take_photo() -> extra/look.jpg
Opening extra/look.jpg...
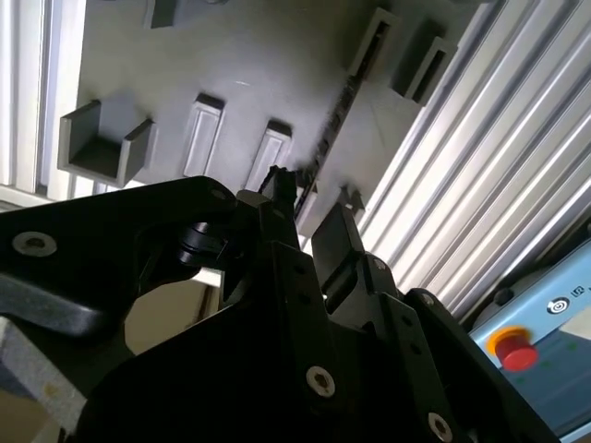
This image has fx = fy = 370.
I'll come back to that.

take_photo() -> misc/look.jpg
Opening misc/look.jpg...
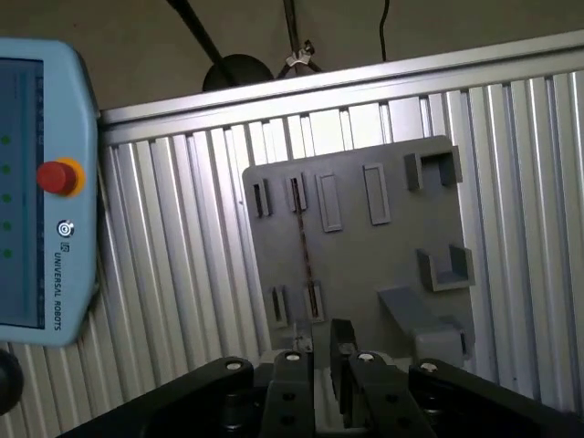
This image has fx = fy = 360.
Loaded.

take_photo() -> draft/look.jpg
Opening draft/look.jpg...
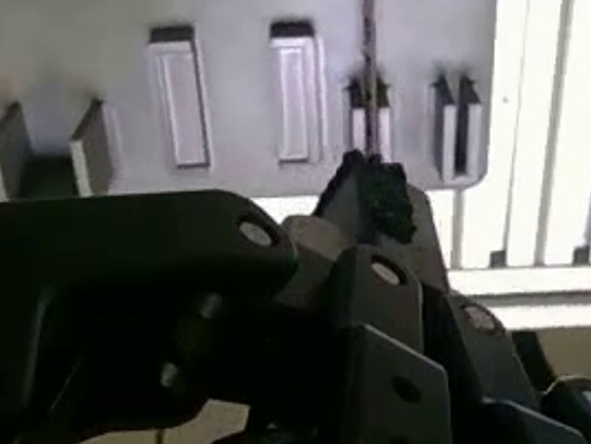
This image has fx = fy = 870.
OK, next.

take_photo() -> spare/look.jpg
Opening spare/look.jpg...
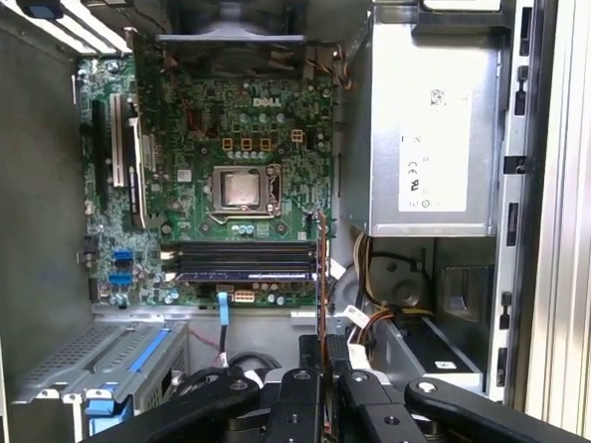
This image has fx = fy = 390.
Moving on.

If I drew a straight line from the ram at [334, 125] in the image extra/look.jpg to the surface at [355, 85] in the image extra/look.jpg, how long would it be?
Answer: around 32 mm
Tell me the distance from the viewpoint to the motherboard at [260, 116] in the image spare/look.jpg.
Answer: around 371 mm
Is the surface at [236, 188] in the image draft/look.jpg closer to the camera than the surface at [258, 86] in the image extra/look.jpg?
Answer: no
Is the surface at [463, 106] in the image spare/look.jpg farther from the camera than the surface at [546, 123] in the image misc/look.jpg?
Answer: no
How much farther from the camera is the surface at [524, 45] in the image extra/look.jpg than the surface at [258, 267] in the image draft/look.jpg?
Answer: 119 mm
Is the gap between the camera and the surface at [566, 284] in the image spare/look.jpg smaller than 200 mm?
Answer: no
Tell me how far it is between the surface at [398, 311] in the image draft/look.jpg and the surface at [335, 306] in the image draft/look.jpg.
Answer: around 8 mm
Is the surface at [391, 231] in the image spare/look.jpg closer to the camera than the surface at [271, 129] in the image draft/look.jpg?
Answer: yes
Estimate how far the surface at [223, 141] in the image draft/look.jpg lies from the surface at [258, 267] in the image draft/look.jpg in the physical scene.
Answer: around 264 mm
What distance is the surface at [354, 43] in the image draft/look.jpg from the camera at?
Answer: around 346 mm
